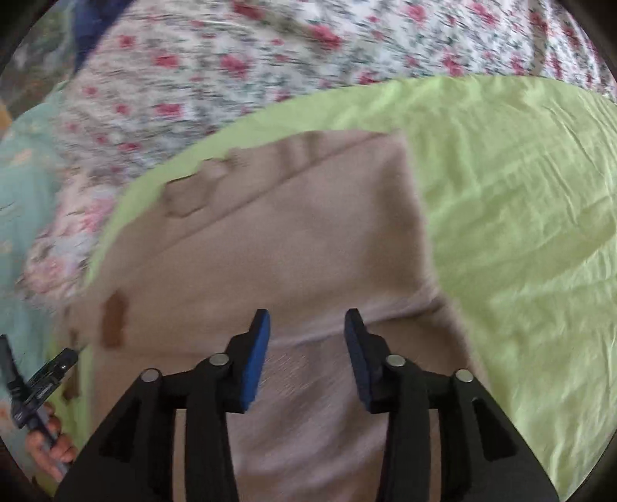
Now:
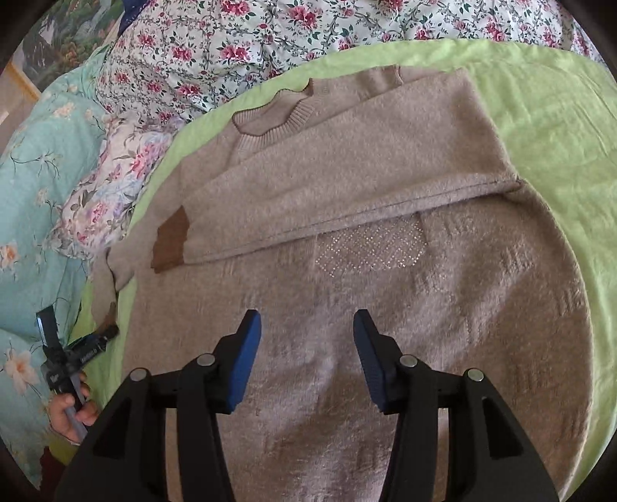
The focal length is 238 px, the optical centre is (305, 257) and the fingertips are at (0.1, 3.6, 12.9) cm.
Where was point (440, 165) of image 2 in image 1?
[348, 277]
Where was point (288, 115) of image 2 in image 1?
[207, 197]
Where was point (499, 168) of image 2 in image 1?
[413, 286]
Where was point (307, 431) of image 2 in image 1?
out of view
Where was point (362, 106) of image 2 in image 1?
[275, 192]
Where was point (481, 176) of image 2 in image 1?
[391, 296]
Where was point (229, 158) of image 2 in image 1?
[158, 241]
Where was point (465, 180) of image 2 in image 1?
[372, 300]
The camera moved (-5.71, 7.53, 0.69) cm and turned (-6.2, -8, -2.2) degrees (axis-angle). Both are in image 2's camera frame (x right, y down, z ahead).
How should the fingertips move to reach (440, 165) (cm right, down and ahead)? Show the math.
Match in image 1: (348, 277)
Lens distortion: too large to triangulate
Depth ≈ 16.6 cm
Right of the camera ≈ 11.3 cm
Down from the camera ≈ -7.7 cm
From the fingertips = (right, down, depth) - fingertips = (11.3, -7.7, 16.6) - (0.1, 3.6, 12.9) = (11.2, -11.3, 3.7) cm
Between the fingers? no
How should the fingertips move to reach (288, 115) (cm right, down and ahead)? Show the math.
Match in image 1: (207, 197)
Lens distortion: too large to triangulate
Depth ≈ 27.1 cm
Right of the camera ≈ -2.2 cm
Down from the camera ≈ -18.5 cm
From the fingertips = (right, down, depth) - fingertips = (-2.2, -18.5, 27.1) - (0.1, 3.6, 12.9) = (-2.3, -22.1, 14.2) cm
Between the fingers? no
